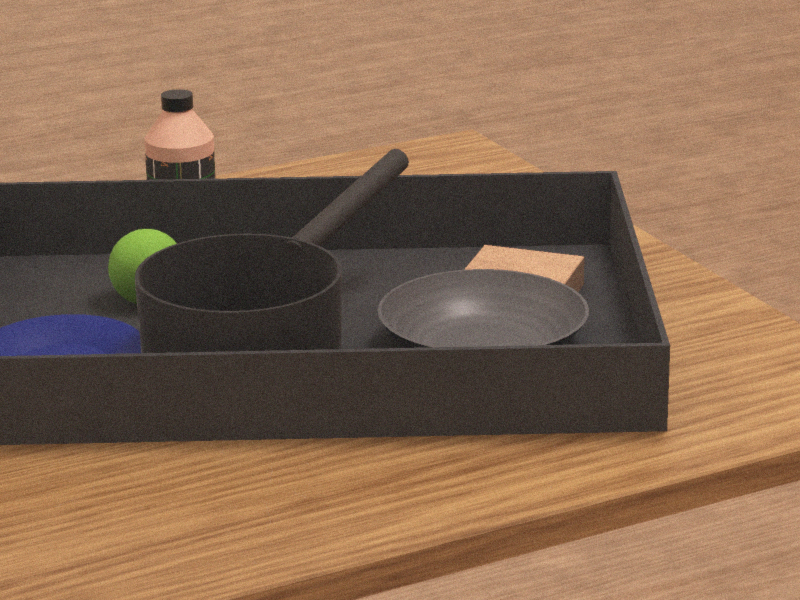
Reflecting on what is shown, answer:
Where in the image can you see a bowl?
(482,310)

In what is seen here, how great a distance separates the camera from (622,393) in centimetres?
189.7

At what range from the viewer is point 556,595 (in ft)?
10.866

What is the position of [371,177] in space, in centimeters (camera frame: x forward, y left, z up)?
(211.6, 2.5, 10.8)

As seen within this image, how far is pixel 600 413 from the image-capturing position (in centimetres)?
190.3

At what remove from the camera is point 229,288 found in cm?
206.3

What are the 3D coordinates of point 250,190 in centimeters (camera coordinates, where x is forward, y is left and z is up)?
(224.3, 14.0, 10.2)

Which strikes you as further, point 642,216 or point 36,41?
point 36,41

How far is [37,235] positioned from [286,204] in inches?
9.30

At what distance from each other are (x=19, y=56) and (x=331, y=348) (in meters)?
3.832

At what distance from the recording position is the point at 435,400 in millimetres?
1895

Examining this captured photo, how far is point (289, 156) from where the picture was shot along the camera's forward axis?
498.3 cm

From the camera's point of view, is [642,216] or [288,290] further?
[642,216]

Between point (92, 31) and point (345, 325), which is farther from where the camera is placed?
point (92, 31)

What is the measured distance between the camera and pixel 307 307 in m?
1.918

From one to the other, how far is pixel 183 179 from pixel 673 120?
304.1 centimetres

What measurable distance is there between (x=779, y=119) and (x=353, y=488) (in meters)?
3.484

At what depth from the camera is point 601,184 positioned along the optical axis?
224.8 cm
